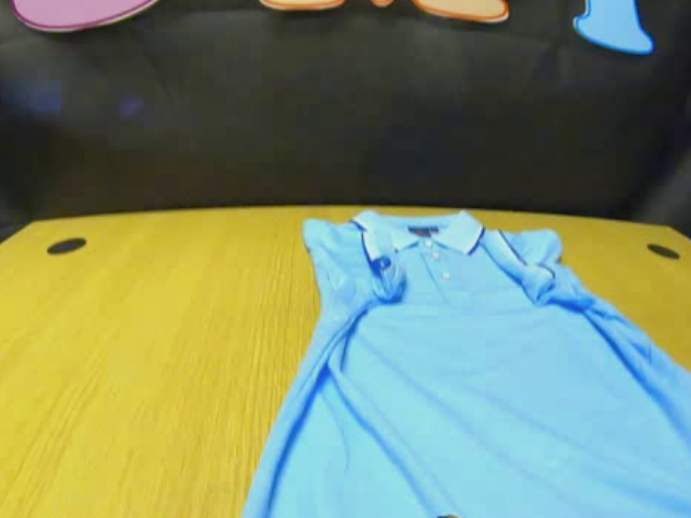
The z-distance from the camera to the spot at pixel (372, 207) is 0.675 m.
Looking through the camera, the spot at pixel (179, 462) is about 0.215 m away.
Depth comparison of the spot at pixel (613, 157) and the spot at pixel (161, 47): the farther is the spot at pixel (613, 157).
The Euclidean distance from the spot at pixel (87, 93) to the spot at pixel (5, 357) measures 0.444 m.
